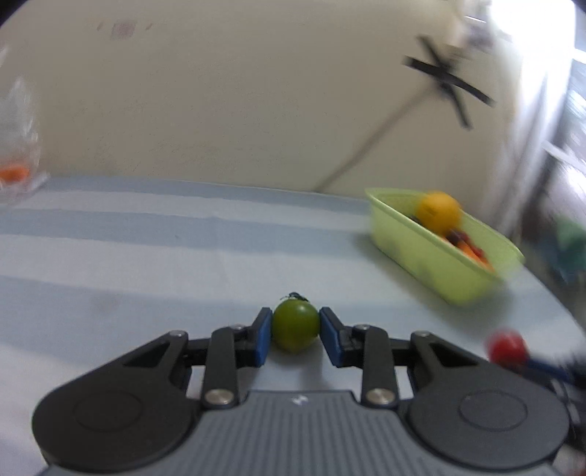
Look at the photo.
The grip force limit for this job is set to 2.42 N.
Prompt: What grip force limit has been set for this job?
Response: 2.42 N

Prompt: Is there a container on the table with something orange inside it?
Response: Yes, there is something orange in the container.

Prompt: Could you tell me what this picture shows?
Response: A black gripper has its fingers around a small round green item at a pale tabletop, with a light green container of colourful items farther back.

Prompt: From the camera, how far is the striped worktop @ x=147, y=256 in cm?
Response: 20.2

Prompt: how wide the green tomato @ x=295, y=330 is in cm?
Response: 2.8

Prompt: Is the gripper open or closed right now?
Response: Partly closed, around an item

